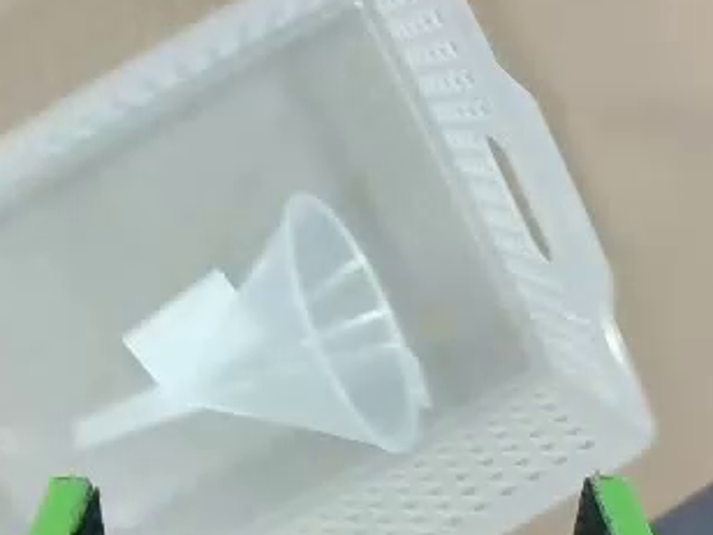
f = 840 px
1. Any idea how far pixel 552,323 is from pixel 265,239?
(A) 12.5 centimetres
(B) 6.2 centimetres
A
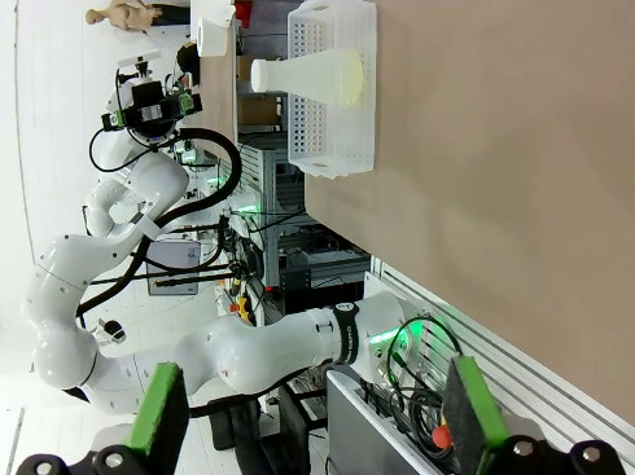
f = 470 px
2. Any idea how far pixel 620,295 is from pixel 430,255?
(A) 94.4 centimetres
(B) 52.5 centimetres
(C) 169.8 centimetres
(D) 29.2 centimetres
D
